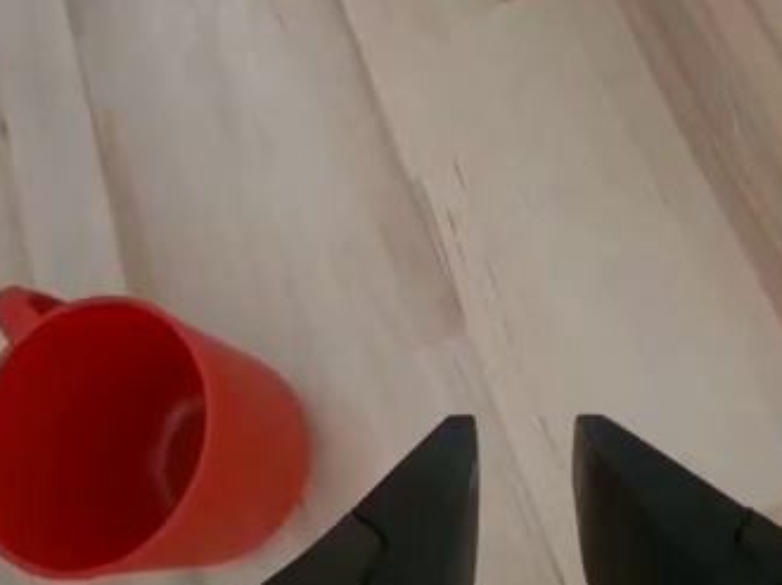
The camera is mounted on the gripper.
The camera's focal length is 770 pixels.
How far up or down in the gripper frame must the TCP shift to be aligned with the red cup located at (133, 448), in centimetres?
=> Go 10.2 centimetres down.
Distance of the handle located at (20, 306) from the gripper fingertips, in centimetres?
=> Around 22.5 centimetres to the handle located at (20, 306).
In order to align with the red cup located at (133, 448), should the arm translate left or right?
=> Looks like left.
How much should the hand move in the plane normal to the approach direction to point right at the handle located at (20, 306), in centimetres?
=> Move 16.3 centimetres left and 3.5 centimetres down.
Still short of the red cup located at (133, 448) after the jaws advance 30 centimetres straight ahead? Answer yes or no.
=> no
